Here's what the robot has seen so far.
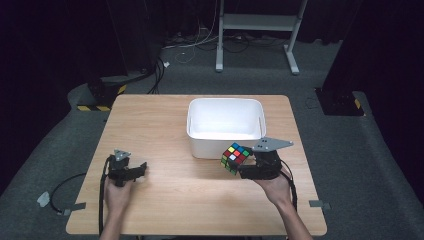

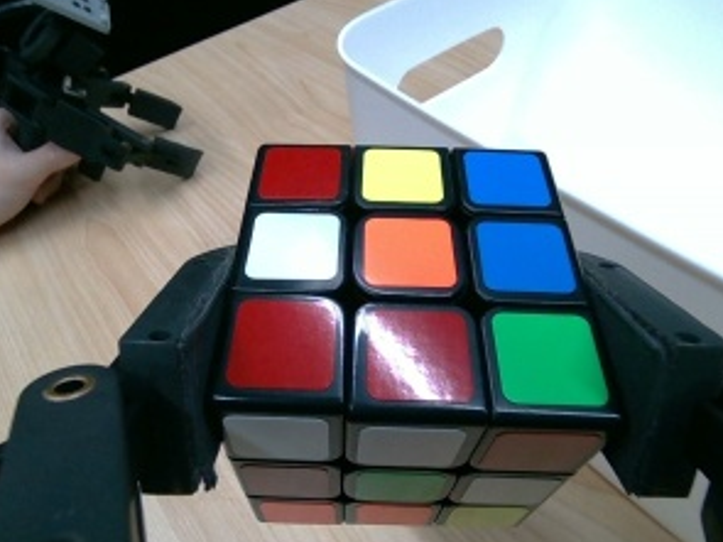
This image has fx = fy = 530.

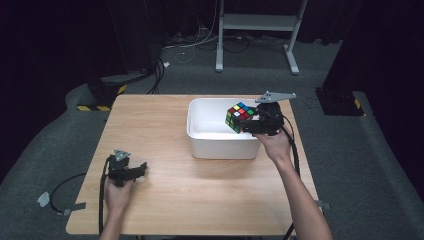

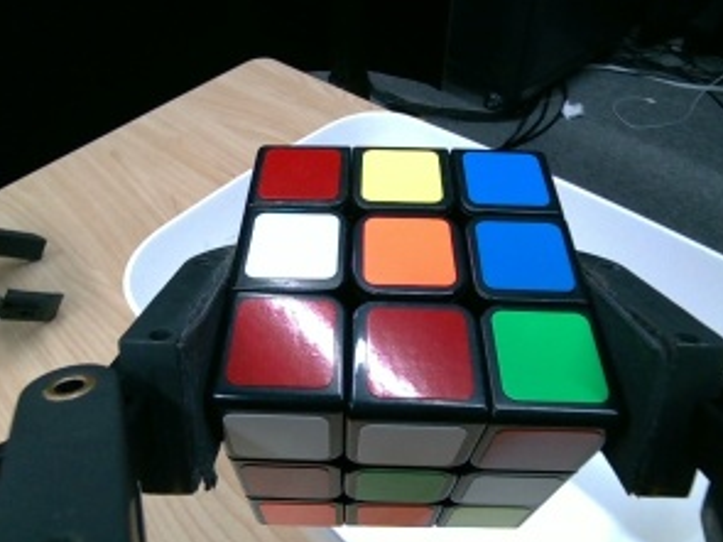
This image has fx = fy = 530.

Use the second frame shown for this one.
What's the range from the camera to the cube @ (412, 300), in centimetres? 8.6
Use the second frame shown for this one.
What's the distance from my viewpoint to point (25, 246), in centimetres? 37.9
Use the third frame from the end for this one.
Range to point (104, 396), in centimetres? 6.4
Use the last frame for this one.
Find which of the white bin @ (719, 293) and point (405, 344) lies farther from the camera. white bin @ (719, 293)
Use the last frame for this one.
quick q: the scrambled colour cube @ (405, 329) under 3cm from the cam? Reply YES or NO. NO
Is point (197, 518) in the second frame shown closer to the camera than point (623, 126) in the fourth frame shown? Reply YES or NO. YES
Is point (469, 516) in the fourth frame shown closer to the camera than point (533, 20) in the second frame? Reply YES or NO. YES
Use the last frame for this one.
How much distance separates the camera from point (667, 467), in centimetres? 7.3
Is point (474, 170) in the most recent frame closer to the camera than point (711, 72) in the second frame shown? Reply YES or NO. YES
